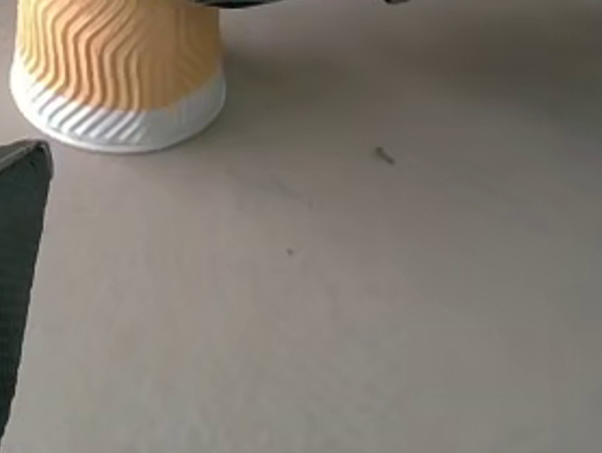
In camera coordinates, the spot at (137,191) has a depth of 26.0 cm.
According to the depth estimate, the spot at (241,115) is 28.7 cm from the camera.
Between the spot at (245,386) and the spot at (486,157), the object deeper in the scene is the spot at (486,157).
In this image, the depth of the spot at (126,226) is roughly 25.0 cm.
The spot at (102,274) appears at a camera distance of 23.9 cm.
